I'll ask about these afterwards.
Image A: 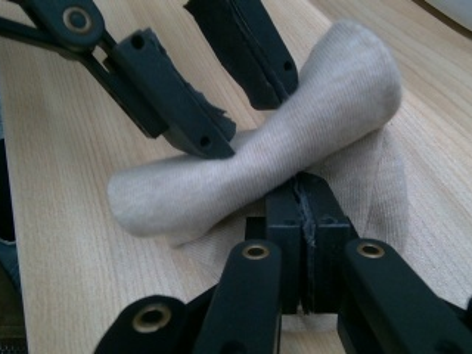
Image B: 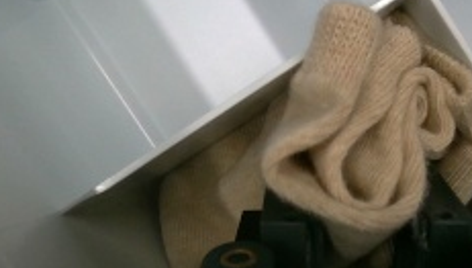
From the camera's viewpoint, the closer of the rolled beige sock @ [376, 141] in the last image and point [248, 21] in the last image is the rolled beige sock @ [376, 141] in the last image.
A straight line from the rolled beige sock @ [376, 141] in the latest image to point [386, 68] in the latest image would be 0.013 m long.
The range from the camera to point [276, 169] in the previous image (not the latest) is 0.082 m.
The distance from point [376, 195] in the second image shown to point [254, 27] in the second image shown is 0.081 m.
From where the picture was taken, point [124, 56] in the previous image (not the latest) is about 0.070 m away.
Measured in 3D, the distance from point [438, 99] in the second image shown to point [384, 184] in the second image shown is 0.026 m.
